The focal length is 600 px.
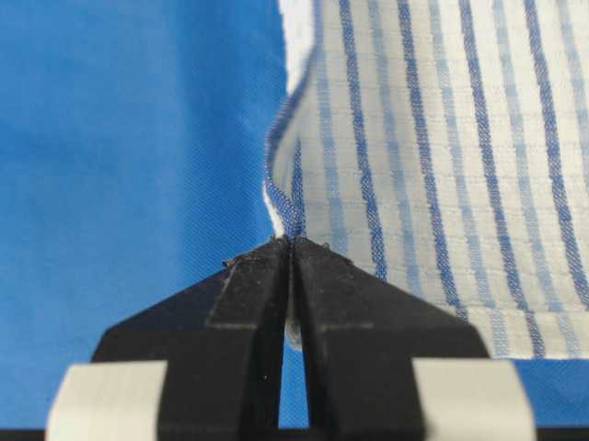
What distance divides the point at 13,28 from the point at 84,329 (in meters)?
0.14

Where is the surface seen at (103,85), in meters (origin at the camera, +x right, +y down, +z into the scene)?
(-0.078, -0.059, 0.250)

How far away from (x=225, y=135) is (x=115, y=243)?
62 millimetres

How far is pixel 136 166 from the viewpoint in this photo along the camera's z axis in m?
0.24

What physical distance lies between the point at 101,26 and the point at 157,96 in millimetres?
42

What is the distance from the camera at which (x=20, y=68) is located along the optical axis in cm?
25.6

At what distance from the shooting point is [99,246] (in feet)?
0.79

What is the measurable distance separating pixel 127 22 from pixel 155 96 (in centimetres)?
3.6

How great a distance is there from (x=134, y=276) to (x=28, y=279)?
4.7 centimetres

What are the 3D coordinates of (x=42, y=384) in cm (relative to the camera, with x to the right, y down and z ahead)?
(-9.8, 6.3, 23.7)

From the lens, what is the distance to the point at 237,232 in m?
0.23

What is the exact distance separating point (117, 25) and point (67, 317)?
0.405ft

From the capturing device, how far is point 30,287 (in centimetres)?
24.4

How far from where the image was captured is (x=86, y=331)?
23.7 cm

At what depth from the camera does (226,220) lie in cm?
23.4

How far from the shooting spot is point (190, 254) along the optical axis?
234mm

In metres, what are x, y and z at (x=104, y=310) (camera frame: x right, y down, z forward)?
(-0.074, 0.033, 0.237)

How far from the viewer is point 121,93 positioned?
9.78 inches
